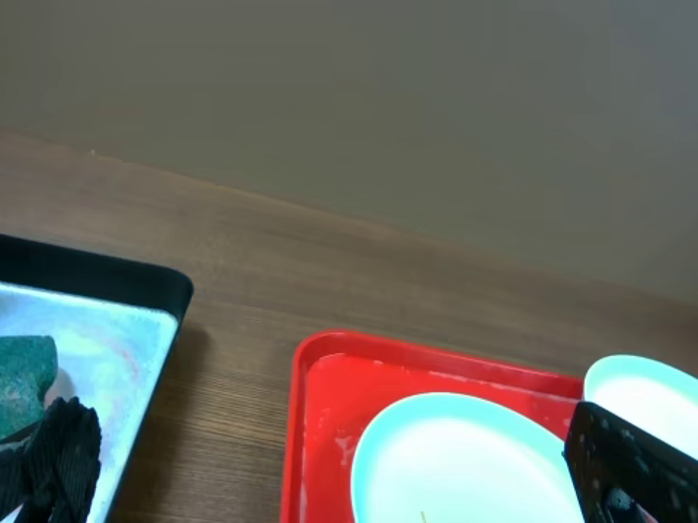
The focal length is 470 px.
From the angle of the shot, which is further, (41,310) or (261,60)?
(261,60)

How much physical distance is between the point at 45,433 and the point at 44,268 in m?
0.30

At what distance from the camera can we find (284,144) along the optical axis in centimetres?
56.6

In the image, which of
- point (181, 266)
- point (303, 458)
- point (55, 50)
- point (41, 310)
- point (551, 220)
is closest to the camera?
point (303, 458)

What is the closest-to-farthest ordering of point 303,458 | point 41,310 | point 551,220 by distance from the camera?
point 303,458, point 41,310, point 551,220

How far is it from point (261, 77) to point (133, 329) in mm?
324

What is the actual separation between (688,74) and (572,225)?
0.21 m

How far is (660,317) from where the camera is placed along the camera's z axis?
61.9 centimetres

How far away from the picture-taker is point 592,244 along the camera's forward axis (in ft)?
2.13

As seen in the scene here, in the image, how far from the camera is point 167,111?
0.54 metres

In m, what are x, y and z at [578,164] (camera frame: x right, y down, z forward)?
(0.281, -0.119, 0.587)

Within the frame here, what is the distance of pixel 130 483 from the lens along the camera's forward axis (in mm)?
242

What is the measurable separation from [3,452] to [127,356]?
0.849 ft

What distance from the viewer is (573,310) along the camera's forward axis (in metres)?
0.56

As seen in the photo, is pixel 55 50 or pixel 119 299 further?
pixel 55 50

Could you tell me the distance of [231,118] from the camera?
0.55m

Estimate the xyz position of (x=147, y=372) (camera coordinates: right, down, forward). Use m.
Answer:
(-0.131, 0.072, 0.301)

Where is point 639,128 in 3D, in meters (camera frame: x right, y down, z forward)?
(0.342, -0.157, 0.564)

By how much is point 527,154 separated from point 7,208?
55.6 cm

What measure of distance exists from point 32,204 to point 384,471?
1.300ft

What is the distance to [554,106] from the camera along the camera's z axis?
0.55m

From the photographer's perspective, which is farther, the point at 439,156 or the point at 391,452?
the point at 439,156

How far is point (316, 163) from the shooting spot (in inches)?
22.83
